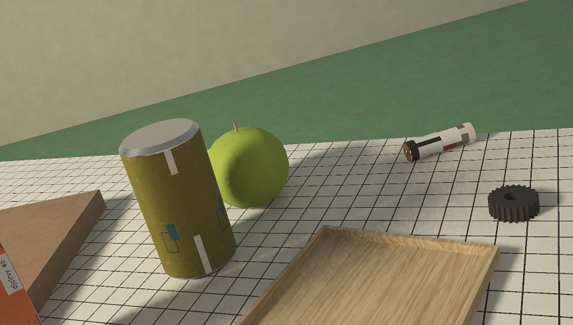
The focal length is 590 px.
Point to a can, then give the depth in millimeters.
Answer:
(179, 198), 455 millimeters

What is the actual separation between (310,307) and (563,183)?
0.792 feet

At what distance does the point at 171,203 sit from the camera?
0.455 meters

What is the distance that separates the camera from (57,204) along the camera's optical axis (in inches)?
25.42

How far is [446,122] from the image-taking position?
218.7 centimetres

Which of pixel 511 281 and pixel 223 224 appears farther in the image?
pixel 223 224

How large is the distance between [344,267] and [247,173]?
138 mm

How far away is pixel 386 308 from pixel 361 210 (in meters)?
0.143

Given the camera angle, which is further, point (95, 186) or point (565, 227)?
point (95, 186)

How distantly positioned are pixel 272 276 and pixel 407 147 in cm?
20.3

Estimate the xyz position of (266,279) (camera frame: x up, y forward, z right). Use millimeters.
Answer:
(-92, 465, -16)

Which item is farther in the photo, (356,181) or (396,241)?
(356,181)

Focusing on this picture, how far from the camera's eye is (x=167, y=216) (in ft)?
1.510

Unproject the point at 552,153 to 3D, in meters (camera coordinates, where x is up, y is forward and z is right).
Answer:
(0.008, 0.539, 0.244)

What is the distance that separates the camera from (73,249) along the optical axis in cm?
57.6

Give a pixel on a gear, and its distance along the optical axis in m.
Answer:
[513, 203], 0.455 m

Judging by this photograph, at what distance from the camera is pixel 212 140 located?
8.553 feet

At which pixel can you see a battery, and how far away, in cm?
(439,141), 58.1 cm

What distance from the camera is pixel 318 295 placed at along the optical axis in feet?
1.398

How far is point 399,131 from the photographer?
2.209 metres
